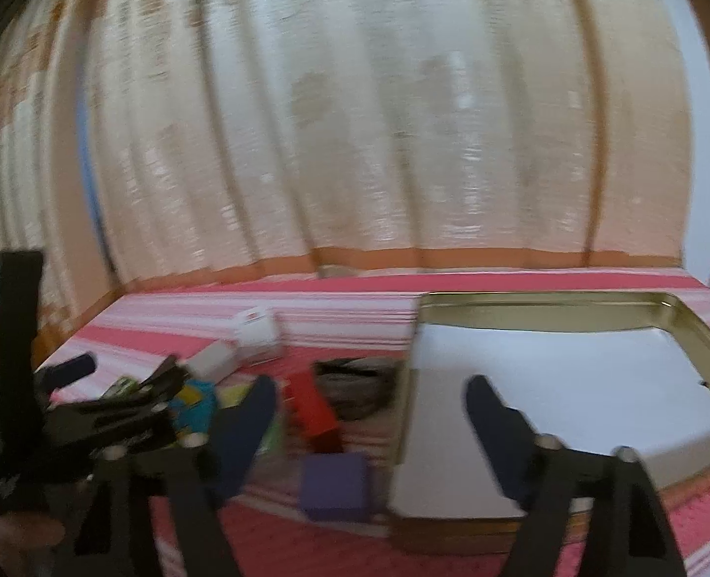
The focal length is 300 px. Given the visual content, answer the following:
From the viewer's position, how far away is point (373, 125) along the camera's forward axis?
0.34m

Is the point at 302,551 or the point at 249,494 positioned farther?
the point at 249,494

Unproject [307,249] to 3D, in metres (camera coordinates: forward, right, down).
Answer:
(0.448, -0.071, -0.058)

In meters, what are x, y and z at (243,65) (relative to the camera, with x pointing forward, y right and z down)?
(0.310, -0.155, -0.303)

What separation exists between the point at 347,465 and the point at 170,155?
51.8 cm

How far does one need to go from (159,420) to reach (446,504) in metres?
0.16

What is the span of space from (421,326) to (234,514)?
211mm

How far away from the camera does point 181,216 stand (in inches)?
17.85

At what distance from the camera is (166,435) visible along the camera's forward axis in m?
0.12

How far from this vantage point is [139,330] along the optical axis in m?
0.38

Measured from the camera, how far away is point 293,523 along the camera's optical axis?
13.4cm

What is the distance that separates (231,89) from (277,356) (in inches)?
13.94

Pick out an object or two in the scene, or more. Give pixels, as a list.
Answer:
- gold tin [701, 332]

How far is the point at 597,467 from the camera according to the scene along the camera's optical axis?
49 millimetres

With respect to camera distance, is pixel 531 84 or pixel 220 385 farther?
pixel 531 84

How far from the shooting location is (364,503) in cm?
12.7

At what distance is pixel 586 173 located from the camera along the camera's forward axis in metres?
0.31

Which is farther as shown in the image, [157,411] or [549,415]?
[549,415]
